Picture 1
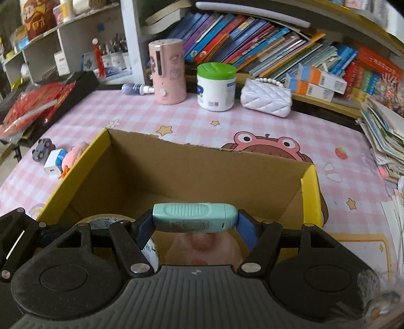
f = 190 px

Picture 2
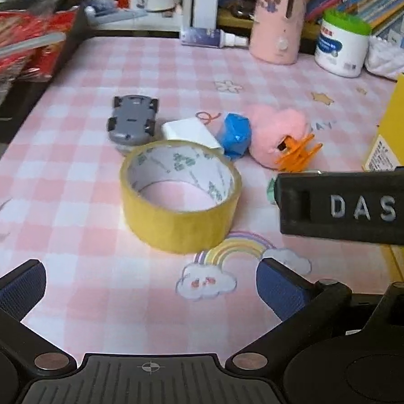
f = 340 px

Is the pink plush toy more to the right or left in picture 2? right
